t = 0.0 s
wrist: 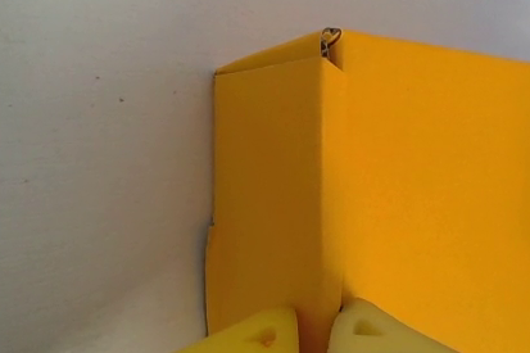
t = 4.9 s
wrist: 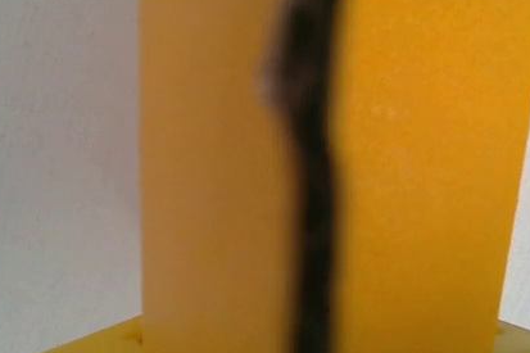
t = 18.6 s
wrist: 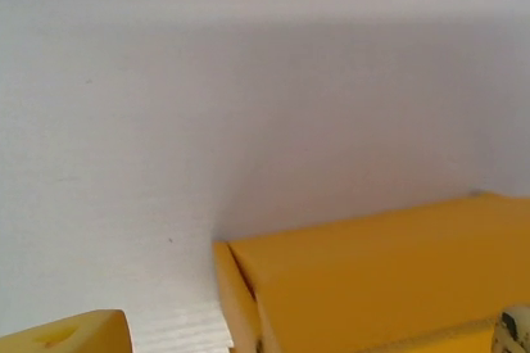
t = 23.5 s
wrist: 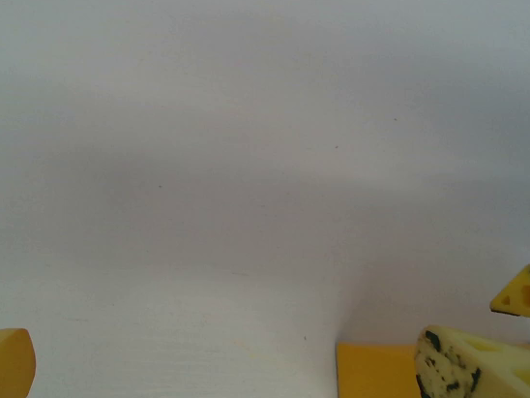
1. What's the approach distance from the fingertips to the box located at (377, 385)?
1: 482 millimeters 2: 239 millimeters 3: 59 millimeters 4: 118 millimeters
3
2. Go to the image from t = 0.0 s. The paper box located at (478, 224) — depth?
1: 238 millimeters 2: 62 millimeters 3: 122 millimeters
3
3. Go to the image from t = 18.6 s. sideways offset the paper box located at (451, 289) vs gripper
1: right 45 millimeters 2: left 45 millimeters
1
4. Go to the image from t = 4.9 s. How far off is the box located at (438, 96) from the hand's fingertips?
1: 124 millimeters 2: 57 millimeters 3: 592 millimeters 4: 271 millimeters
2
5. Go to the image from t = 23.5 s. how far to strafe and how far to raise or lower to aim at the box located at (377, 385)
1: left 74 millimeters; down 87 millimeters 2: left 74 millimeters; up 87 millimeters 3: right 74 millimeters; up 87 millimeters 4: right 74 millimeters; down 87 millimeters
4
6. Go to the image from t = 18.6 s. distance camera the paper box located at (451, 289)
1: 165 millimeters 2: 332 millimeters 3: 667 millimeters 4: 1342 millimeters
1
